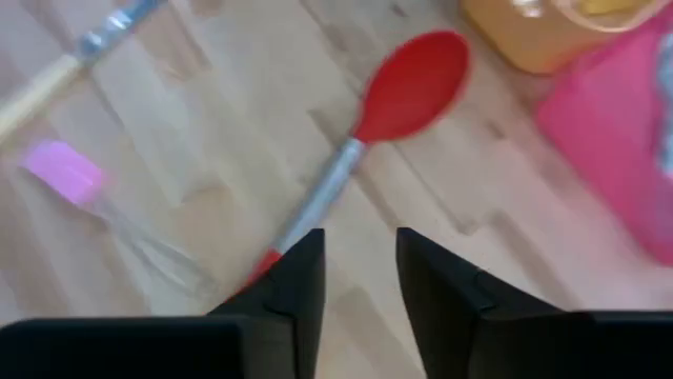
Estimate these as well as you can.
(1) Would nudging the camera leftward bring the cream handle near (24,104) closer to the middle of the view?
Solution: yes
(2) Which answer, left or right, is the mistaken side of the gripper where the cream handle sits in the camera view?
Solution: right
